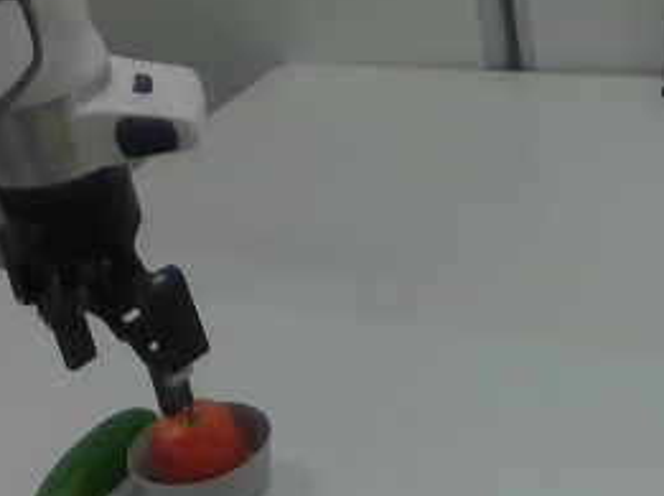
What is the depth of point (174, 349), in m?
0.896
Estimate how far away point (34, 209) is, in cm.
85.5
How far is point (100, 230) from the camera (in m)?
0.872
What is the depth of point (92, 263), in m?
0.894
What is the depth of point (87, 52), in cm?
82.2
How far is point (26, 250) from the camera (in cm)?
87.9
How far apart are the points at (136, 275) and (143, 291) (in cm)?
1.9
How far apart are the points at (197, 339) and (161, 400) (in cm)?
5.4
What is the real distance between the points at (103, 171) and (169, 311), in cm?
8.7
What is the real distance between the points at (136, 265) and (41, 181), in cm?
8.2
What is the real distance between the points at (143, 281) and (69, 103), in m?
0.111
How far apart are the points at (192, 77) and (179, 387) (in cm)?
18.6
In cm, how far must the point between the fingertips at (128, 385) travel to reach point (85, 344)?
4.6
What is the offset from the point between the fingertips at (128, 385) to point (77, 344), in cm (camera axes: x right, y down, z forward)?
-3.6, -2.6, 1.4
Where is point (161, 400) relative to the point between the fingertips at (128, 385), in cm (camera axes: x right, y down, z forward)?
2.9, 1.0, -4.0
